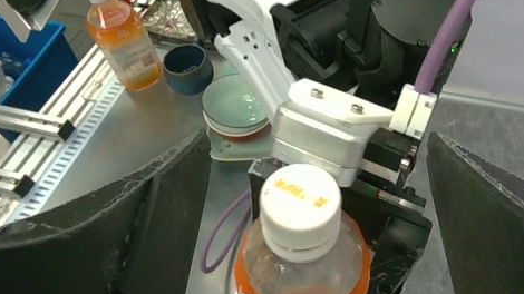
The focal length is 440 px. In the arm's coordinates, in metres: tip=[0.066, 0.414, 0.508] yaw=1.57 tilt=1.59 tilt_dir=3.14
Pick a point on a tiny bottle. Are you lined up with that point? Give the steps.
Tiny bottle: at (302, 262)
Spot straight below the gripper: (319, 173)
Offset right in the picture ≈ -0.007 m
Offset up in the picture ≈ -0.025 m
Picture right, in the arm's axes = (cos(yaw), sin(yaw)) = (cos(1.57), sin(1.57)) = (0.001, 1.000)
Picture up, in the arm's axes = (-sin(yaw), cos(yaw)) = (-1.000, 0.001)
Move = offset right · picture right + offset up · picture up = -0.007 · (0.001, 1.000) + (-0.025) · (-1.000, 0.001) = (0.025, -0.007) m
Goal = tip + move = (0.066, 0.414) + (0.025, -0.007) = (0.091, 0.407) m
Length of the move = √(0.025² + (-0.007)²) = 0.026 m
Lined up (within 0.02 m)? 0.026 ≥ 0.02, so no
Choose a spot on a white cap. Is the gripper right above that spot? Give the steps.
White cap: at (300, 197)
Spot straight below the gripper: (319, 173)
Offset right in the picture ≈ -0.007 m
Offset up in the picture ≈ -0.010 m
Picture right, in the arm's axes = (cos(yaw), sin(yaw)) = (cos(1.57), sin(1.57)) = (0.001, 1.000)
Picture up, in the arm's axes = (-sin(yaw), cos(yaw)) = (-1.000, 0.001)
Move = offset right · picture right + offset up · picture up = -0.007 · (0.001, 1.000) + (-0.010) · (-1.000, 0.001) = (0.010, -0.007) m
Goal = tip + move = (0.066, 0.414) + (0.010, -0.007) = (0.076, 0.407) m
Length of the move = √(0.010² + (-0.007)²) = 0.012 m
Lined up (within 0.02 m)? 0.012 < 0.02, so yes
